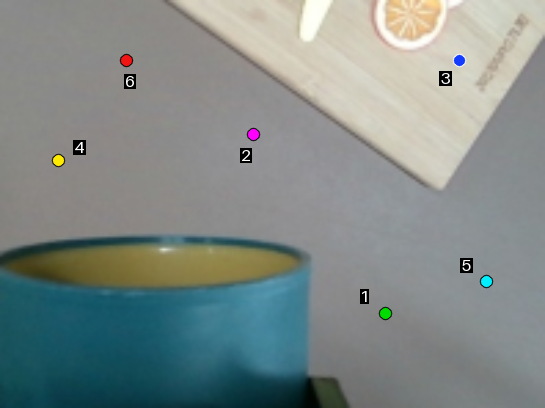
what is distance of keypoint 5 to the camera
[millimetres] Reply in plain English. Depth: 570 mm.
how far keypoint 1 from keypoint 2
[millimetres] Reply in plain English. Just about 196 mm.
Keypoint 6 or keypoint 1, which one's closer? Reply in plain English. Keypoint 6 is closer to the camera.
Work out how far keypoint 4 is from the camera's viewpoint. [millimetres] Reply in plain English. Depth: 445 mm.
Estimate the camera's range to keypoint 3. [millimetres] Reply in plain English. 510 mm, roughly.
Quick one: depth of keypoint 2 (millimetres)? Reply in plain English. Estimated at 487 mm.
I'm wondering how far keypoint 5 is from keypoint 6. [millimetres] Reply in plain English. Estimated: 367 mm.
